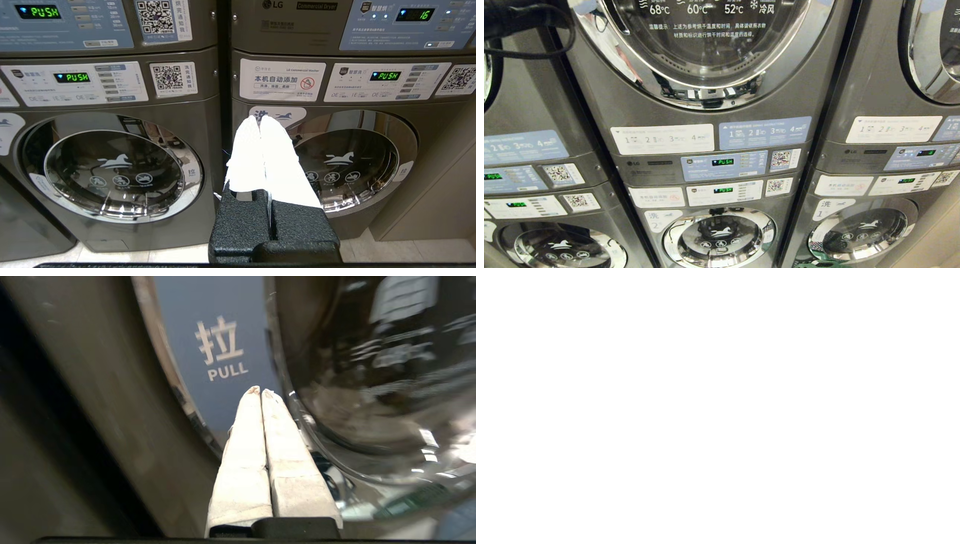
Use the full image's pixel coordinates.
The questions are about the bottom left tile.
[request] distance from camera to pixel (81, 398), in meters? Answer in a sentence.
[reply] From the lens, pixel (81, 398) is about 0.192 meters away.
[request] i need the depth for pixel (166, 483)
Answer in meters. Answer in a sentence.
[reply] In this image, the depth of pixel (166, 483) is roughly 0.216 meters.
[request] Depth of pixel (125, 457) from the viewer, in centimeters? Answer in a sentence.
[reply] From the viewpoint of this photo, pixel (125, 457) is 20.5 centimeters away.
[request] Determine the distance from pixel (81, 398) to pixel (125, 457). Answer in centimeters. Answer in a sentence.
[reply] The estimated distance from pixel (125, 457) to pixel (81, 398) is 5.9 centimeters.
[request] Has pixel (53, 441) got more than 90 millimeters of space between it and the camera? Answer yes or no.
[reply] Yes
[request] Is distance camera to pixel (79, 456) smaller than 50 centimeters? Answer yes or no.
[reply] Yes
